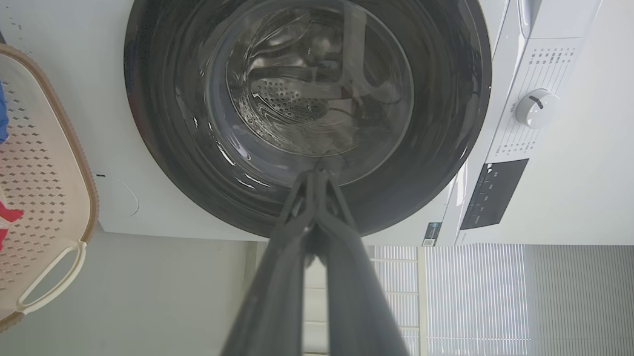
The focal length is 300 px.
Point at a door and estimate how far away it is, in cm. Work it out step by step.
Pixel: (175, 134)
Edges: (128, 94), (488, 94)
Size in pixels = 488 - 128 = 360 px
Physical size ≈ 49.1 cm
Distance from the camera = focal length * physical size / size in pixels = 300 * 49.1 / 360 = 40.9 cm
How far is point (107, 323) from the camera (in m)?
0.687
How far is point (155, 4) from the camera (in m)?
0.351
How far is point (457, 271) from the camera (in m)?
1.732
